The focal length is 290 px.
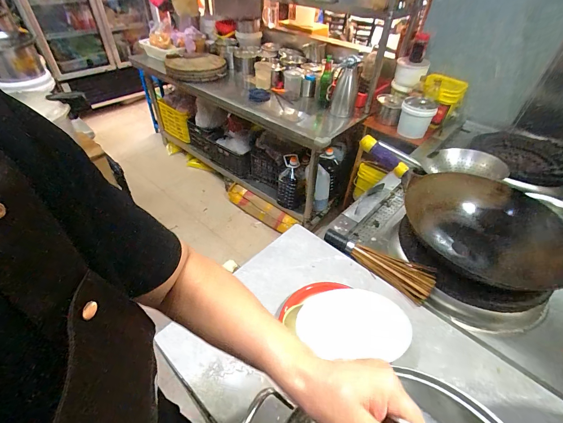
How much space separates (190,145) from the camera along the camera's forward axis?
2.16 metres

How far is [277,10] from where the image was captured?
1711mm

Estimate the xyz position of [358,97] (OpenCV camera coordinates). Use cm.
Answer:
(38.6, -57.2, 144.2)

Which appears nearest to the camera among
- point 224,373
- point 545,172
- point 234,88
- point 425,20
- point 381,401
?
point 381,401

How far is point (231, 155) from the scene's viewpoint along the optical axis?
1.97 m

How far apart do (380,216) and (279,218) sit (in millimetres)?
915

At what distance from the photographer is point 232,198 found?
2.01 metres

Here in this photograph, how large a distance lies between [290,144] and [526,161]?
3.729 ft

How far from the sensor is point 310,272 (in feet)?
2.52

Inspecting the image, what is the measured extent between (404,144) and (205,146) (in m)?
1.33

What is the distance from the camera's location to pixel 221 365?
58.9cm

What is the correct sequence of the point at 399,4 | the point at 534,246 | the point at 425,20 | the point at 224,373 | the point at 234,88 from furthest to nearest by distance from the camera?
1. the point at 234,88
2. the point at 425,20
3. the point at 399,4
4. the point at 534,246
5. the point at 224,373

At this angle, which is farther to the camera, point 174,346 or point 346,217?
point 346,217

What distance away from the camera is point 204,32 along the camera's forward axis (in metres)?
1.91

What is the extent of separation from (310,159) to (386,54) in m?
0.66

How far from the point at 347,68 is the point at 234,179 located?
103.9cm

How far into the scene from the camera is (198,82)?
68.09 inches

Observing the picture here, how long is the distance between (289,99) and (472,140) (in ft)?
3.02

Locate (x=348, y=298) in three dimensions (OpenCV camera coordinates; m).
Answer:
(0.143, 0.187, 0.615)

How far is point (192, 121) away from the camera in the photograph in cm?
204.7

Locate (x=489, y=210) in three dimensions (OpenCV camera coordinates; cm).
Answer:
(63.2, -0.2, 86.9)

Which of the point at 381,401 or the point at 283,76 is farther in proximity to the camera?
the point at 283,76
